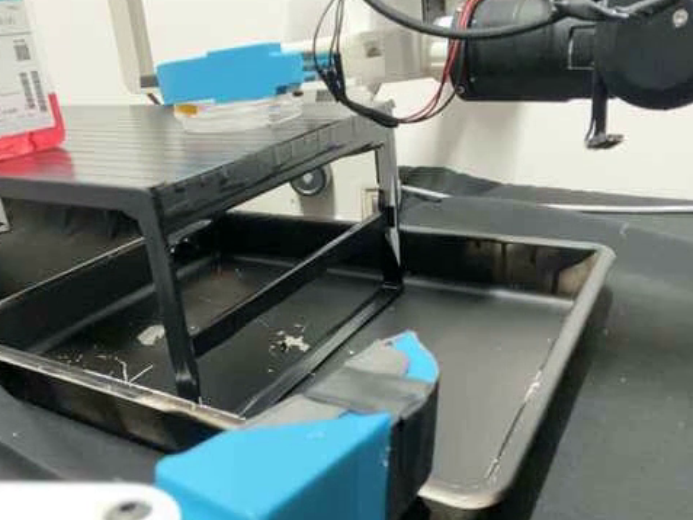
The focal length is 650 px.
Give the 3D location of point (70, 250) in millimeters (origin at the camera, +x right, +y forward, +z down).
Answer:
(-298, 696, -10)

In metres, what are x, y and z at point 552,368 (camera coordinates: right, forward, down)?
(0.101, 0.323, 0.053)

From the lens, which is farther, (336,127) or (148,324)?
(148,324)

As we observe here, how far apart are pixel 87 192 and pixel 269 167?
0.096 meters

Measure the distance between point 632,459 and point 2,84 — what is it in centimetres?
40.0

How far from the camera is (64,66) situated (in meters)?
1.041

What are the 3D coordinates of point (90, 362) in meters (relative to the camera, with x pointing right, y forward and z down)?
(-0.183, 0.459, 0.073)

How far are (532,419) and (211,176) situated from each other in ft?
0.613

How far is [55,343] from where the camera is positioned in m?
0.485

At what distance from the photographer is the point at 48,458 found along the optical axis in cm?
33.8

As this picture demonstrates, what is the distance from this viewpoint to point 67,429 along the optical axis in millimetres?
376

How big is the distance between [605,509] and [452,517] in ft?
0.277

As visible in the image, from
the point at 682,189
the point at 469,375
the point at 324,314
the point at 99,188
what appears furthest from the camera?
the point at 682,189

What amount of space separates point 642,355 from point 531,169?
38.1cm

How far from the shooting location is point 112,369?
0.448m

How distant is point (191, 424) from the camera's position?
32.0 centimetres

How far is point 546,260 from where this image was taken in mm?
483

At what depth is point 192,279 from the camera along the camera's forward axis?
588mm

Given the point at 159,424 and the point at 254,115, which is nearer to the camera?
the point at 159,424

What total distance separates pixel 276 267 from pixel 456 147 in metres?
0.306

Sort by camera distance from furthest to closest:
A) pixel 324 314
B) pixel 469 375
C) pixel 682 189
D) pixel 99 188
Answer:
pixel 682 189 → pixel 324 314 → pixel 469 375 → pixel 99 188

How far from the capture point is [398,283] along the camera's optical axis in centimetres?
52.7

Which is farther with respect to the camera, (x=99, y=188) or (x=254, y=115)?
(x=254, y=115)
